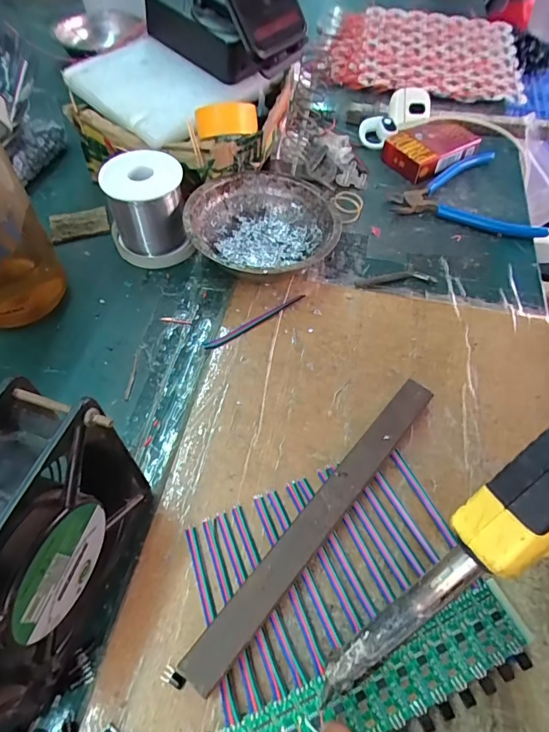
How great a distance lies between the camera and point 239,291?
0.38m

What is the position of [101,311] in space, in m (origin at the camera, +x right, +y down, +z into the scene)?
(-0.141, -0.045, 0.362)

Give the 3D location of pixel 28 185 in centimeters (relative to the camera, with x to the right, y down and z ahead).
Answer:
(-25.1, -18.5, 45.4)

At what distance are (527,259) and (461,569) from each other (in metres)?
0.33

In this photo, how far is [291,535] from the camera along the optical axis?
24.8 centimetres

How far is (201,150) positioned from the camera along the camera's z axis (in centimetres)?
38.6

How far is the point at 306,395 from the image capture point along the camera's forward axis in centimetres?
31.8

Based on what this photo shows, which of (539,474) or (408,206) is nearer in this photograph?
(539,474)

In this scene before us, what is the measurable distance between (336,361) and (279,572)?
0.16 m

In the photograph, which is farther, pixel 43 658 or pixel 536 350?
pixel 536 350

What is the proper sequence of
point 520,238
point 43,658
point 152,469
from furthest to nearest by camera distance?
point 520,238 > point 152,469 > point 43,658

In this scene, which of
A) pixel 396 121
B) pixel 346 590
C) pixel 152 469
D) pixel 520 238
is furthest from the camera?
pixel 396 121

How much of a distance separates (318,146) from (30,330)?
0.35 m

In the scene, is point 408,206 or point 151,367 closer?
point 151,367

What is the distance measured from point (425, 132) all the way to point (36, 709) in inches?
22.60

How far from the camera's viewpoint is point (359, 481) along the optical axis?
265mm

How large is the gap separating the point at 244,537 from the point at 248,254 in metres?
0.23

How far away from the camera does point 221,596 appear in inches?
9.60

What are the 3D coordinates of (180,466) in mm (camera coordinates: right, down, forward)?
(-61, 64, 285)

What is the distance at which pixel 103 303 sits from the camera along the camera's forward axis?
36.8 cm

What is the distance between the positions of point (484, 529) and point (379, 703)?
112 millimetres

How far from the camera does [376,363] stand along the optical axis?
337 millimetres

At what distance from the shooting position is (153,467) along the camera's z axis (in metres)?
0.29
